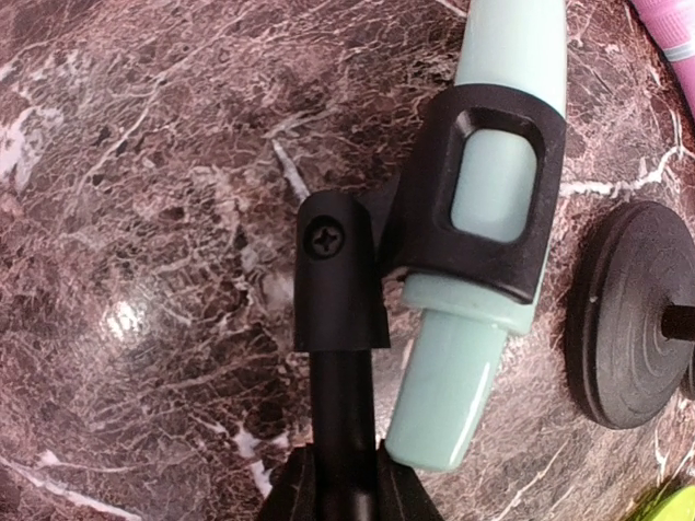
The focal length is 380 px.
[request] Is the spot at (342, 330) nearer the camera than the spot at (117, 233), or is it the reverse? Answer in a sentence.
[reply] Between the spot at (342, 330) and the spot at (117, 233), the one more in the foreground is the spot at (342, 330).
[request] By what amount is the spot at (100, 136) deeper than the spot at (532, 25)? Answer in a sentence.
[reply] The camera's distance to the spot at (100, 136) is greater than its distance to the spot at (532, 25) by 0.9 in.
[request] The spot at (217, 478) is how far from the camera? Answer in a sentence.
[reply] The spot at (217, 478) appears at a camera distance of 4.3 in.
